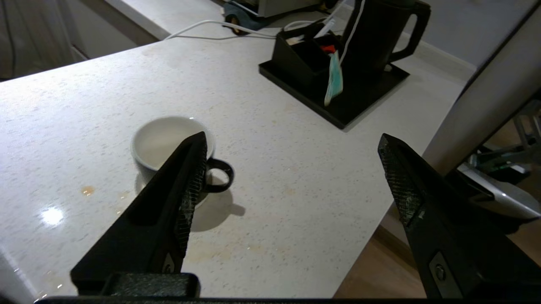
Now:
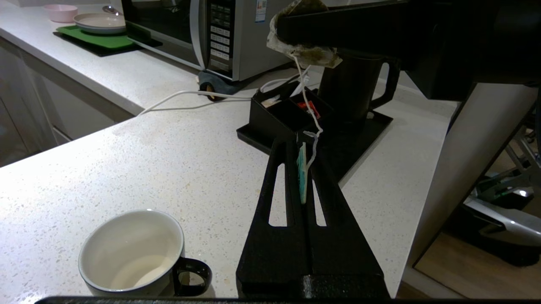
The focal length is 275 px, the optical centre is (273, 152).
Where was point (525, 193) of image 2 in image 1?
[523, 170]
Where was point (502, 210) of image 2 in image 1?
[496, 182]
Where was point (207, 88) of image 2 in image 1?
[232, 21]
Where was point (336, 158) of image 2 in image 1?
[349, 102]
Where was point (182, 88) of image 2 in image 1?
[207, 18]
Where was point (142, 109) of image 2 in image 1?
[168, 34]
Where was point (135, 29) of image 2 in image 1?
out of view
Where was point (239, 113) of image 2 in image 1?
[262, 49]
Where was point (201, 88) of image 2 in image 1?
[226, 20]
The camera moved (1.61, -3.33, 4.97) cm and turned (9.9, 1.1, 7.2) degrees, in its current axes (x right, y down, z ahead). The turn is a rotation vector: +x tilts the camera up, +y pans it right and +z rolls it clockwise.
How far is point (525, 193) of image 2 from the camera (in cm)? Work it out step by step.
Same point in image 1: (523, 170)
Lens distortion: small
Without the rotation = (523, 170) rotated by (-9.9, -1.1, -7.2) degrees = (521, 186)
Shift in y = 186 − 193 = -7 px, too small to triangulate
Estimated depth ≈ 143.3 cm
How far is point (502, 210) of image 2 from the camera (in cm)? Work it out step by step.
Same point in image 1: (496, 182)
Lens distortion: small
Without the rotation = (496, 182) rotated by (-9.9, -1.1, -7.2) degrees = (498, 202)
Shift in y = 202 − 210 = -8 px, too small to triangulate
Estimated depth ≈ 137.1 cm
